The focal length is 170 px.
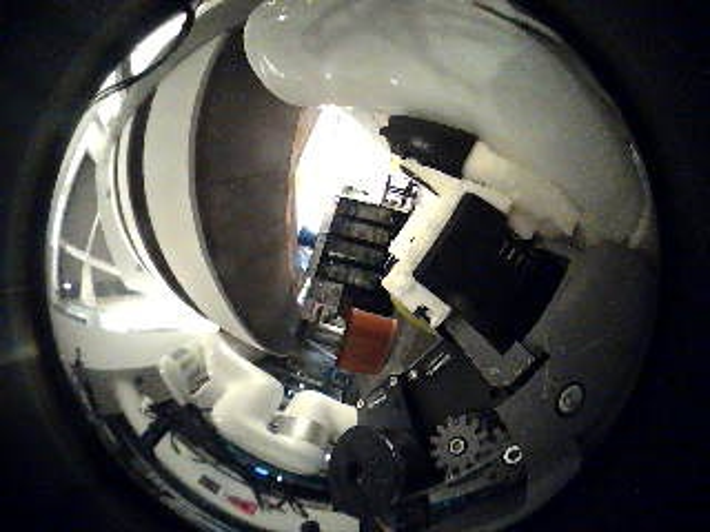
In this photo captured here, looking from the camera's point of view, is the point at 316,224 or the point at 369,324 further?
the point at 316,224

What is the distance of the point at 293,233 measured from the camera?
328.7cm

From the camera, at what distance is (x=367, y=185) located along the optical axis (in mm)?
3844

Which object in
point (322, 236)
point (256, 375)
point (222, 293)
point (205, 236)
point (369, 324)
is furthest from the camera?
point (322, 236)

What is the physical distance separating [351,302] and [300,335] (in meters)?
2.699

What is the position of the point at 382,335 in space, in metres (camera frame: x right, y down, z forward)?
(0.462, 1.183, 2.576)

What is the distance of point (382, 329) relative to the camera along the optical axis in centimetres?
262.2

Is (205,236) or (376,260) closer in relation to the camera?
(205,236)

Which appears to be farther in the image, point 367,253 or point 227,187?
point 367,253

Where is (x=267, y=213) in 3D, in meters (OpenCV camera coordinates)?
(-1.210, -0.681, 2.155)

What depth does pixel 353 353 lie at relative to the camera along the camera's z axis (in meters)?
2.613

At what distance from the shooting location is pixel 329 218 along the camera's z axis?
3.390 metres

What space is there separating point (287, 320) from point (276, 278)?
1.486 metres

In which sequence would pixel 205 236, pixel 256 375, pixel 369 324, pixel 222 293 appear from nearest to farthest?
pixel 256 375 → pixel 205 236 → pixel 222 293 → pixel 369 324

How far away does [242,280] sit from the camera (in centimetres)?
206.5

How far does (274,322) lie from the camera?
3.240 metres

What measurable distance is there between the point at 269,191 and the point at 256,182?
0.303m

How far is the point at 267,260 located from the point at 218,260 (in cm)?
97.5

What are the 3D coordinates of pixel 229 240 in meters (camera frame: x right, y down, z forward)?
(-1.409, -0.250, 1.638)

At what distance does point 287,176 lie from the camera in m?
2.256

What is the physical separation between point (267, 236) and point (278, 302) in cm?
153.3

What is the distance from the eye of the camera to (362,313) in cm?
279.5

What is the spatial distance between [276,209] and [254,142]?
41.21 inches
